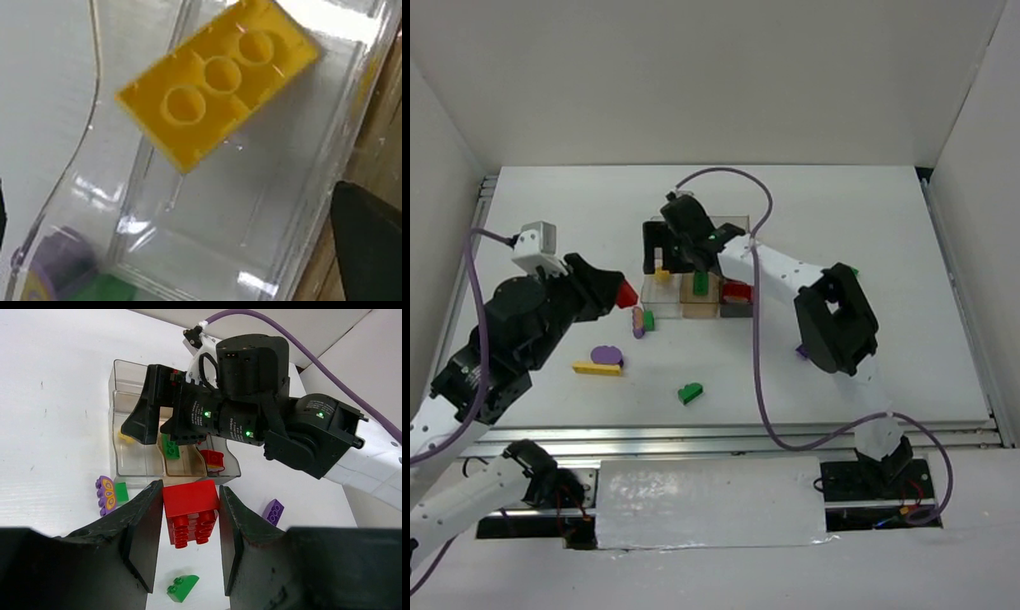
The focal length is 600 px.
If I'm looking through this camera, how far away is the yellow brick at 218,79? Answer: The camera is 18.9 centimeters from the yellow brick at 218,79.
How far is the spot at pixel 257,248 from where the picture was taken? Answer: It's 22.4 centimeters away.
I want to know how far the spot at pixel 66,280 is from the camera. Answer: Estimated at 22.9 centimeters.
